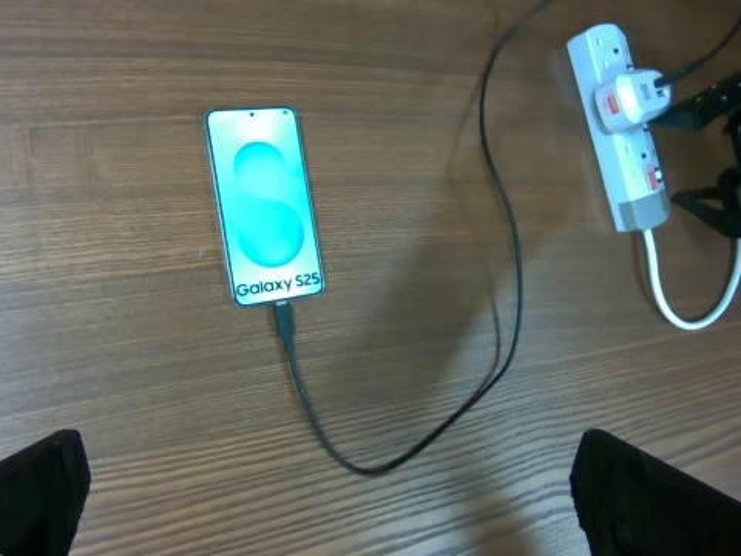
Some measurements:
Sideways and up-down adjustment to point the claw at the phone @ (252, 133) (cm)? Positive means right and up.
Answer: [-6, 1]
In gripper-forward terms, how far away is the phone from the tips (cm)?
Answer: 31
